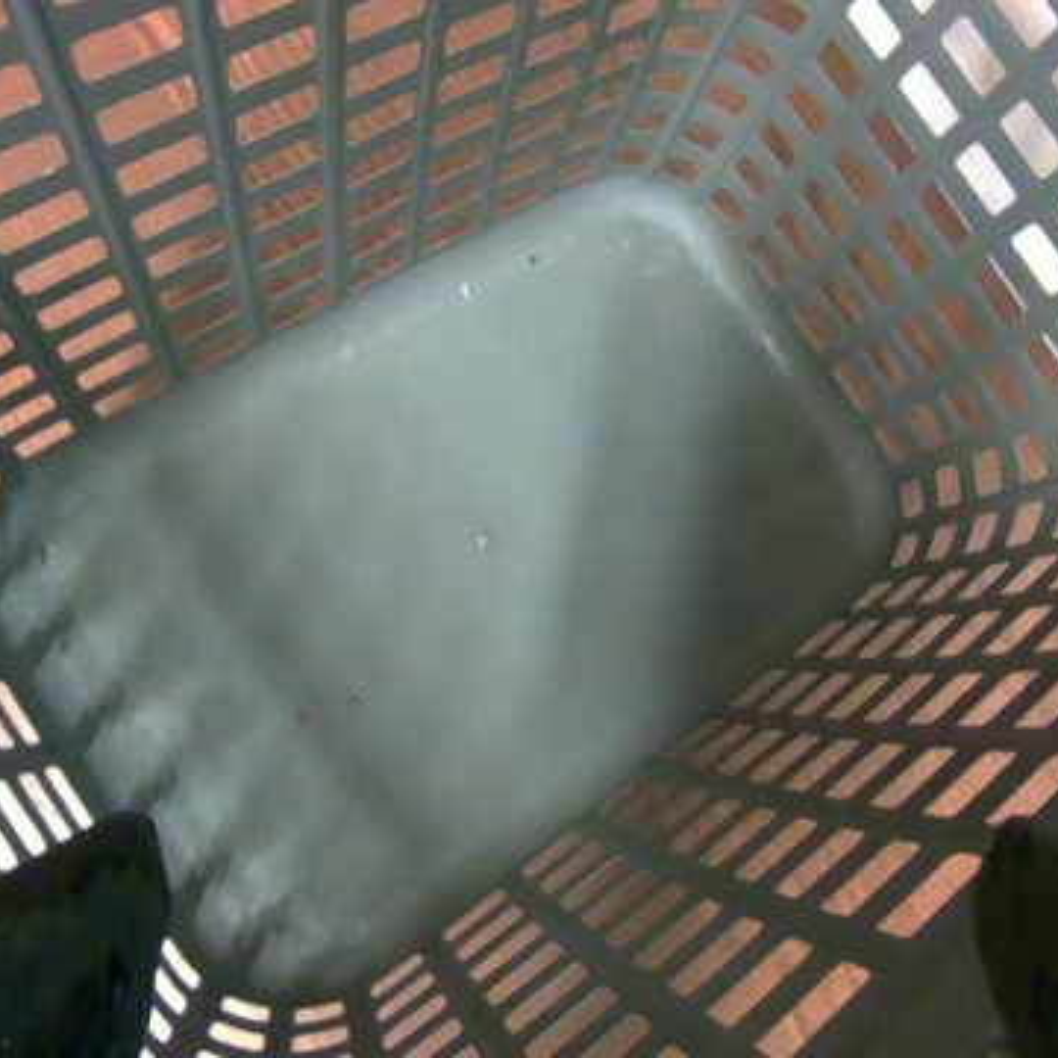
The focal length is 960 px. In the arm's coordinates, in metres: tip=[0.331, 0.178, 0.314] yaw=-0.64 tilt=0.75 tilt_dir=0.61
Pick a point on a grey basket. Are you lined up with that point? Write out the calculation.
Grey basket: at (498, 504)
Where the gripper would land if it went straight down: (353, 800)
Offset right in the image ~ 0.048 m
Offset up in the image ~ 0.112 m
Image right, in the arm's axes = (cos(yaw), sin(yaw)) = (cos(-0.64), sin(-0.64)) = (0.802, -0.597)
Image up, in the arm's axes = (-sin(yaw), cos(yaw)) = (0.597, 0.802)
Move = offset right * image right + offset up * image up = 0.048 * (0.802, -0.597) + 0.112 * (0.597, 0.802) = (0.105, 0.061) m
New position = tip + move = (0.331, 0.178) + (0.105, 0.061) = (0.436, 0.239) m
Distance to move = sqrt(0.105**2 + 0.061**2) = 0.121 m
Lined up (within 0.02 m)? 0.121 >= 0.02, so no
